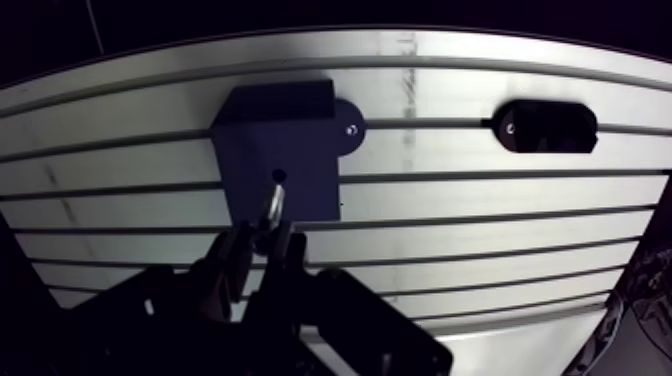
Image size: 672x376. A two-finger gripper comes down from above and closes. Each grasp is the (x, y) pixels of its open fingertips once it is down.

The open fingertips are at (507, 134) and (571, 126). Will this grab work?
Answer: No

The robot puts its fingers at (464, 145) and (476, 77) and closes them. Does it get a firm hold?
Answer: No

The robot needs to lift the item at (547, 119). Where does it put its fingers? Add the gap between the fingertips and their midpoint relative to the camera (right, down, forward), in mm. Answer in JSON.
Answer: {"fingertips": [[530, 162], [550, 95]], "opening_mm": 63, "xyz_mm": [173, -57, 281]}

